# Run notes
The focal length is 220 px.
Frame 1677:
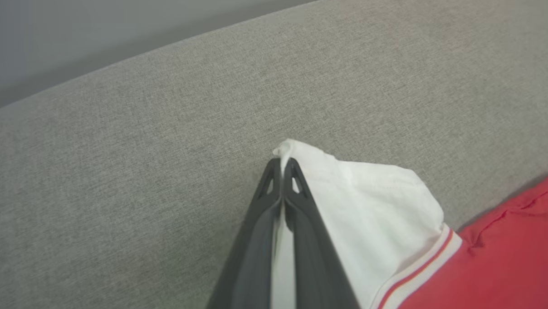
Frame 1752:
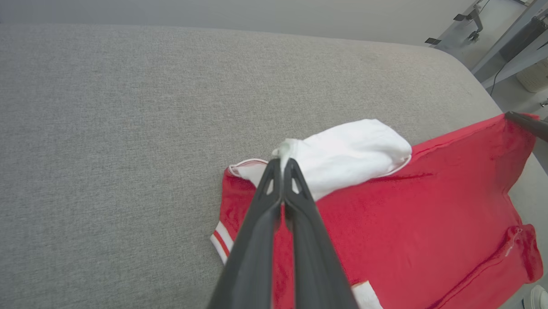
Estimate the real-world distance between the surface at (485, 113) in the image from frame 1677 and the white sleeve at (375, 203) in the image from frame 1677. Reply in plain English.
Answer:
Around 15.0cm, point to point.
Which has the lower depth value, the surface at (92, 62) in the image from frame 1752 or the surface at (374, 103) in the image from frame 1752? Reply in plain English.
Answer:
The closer one is the surface at (92, 62) in the image from frame 1752.
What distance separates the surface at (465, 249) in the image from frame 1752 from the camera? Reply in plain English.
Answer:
It's roughly 26.9cm from the lens.
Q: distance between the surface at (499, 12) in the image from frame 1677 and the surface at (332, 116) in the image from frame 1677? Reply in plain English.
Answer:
It comes to 27.7cm.
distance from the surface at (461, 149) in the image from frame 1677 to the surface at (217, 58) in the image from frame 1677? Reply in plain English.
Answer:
Approximately 22.0cm.
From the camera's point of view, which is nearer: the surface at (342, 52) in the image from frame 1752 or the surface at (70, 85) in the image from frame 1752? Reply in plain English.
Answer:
Pretty sure it's the surface at (70, 85) in the image from frame 1752.
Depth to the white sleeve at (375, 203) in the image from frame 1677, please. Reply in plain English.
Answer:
The camera is 14.8cm from the white sleeve at (375, 203) in the image from frame 1677.
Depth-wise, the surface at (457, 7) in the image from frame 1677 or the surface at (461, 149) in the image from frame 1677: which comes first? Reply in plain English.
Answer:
I'd say the surface at (461, 149) in the image from frame 1677.
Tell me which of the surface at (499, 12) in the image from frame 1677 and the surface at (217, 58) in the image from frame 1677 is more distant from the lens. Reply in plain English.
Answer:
The surface at (499, 12) in the image from frame 1677 is further away.
